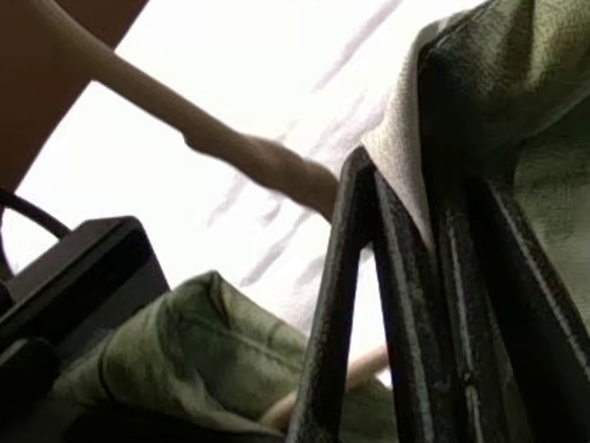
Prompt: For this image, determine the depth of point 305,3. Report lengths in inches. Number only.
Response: 29.2

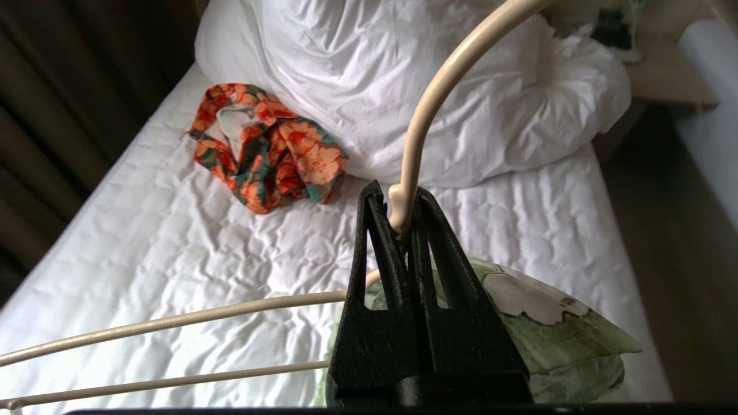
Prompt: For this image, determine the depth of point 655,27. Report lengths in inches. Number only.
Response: 54.5

